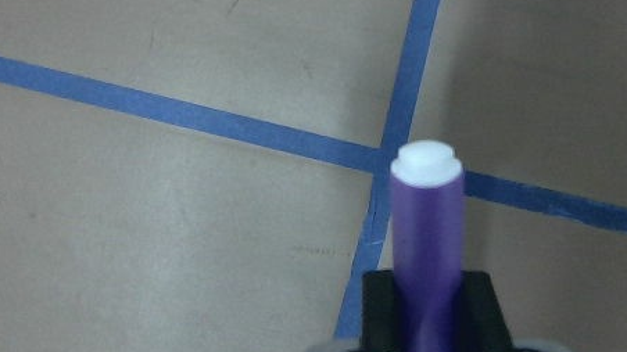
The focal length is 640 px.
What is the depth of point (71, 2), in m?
0.251
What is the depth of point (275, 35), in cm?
25.0
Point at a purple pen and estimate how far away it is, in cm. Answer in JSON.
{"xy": [425, 169], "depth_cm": 13.5}
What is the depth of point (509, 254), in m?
0.255
